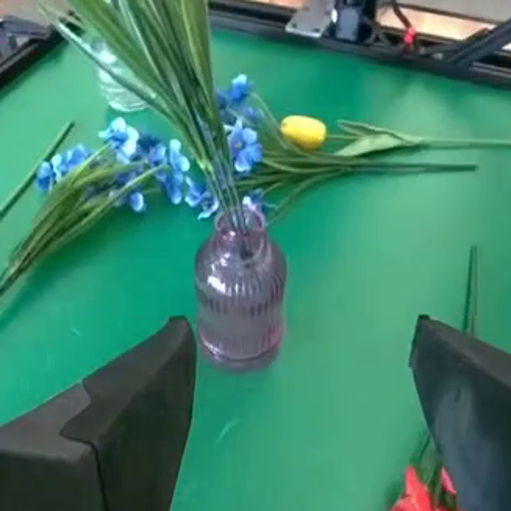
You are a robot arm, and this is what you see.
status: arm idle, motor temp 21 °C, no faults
Operator: Tell me the distance from the viewpoint to the purple vase @ <238, 296>.
Robot: 12.3 inches.
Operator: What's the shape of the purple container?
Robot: It's a rounded, ribbed bottle shape with a narrower neck.
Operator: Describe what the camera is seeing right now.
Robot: A ribbed purple glass vase with green stems in it stands on a green surface, with blue, yellow and red flowers lying around it and two dark gripper fingers in the foreground.
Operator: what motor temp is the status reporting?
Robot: 21 °C
Operator: need width of the purple vase @ <238, 296>
Robot: 2.2 inches.
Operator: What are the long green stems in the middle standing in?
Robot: They're standing in the ribbed purple glass vase.
